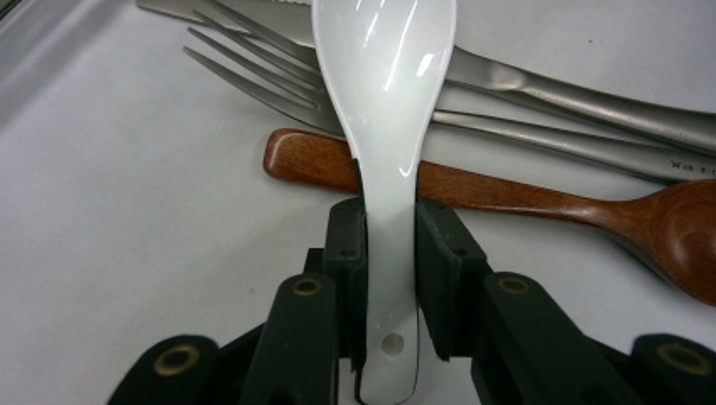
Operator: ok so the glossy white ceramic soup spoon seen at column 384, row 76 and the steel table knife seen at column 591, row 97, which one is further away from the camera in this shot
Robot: steel table knife
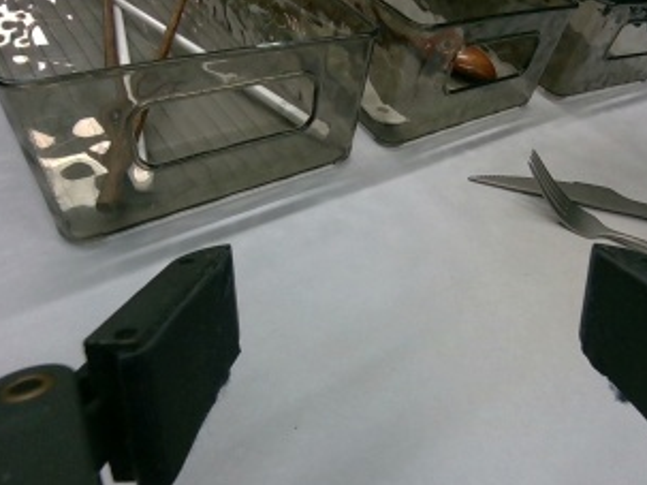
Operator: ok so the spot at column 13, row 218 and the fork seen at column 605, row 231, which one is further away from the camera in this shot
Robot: fork seen at column 605, row 231
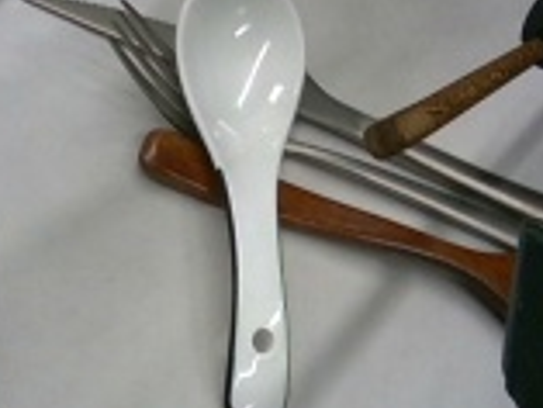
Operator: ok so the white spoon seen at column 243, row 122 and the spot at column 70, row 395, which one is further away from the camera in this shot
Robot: white spoon seen at column 243, row 122
